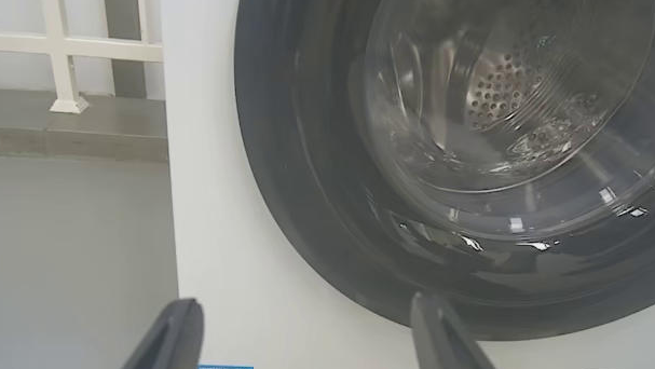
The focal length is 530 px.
**Question:** Does the camera see the door at (560, 89) from a shorter distance than the spot at (340, 16)?
**Answer:** no

**Question:** Does the camera see the spot at (273, 69) from a shorter distance than the spot at (523, 119)?
**Answer:** yes

**Question:** Does the camera see the spot at (132, 202) from a shorter distance than the spot at (624, 42)?
**Answer:** no

**Question:** How far does the camera sit from the spot at (570, 57)? Answer in centimetres. Number only.
**Answer:** 47.8

**Question:** Estimate the distance from the camera to the spot at (291, 183). Answer in centimetres. Number only.
**Answer:** 42.7

**Question:** If you stretched a string from the door at (560, 89) straight to the spot at (291, 183), how long would it be? Answer in centimetres. Number only.
**Answer:** 26.1

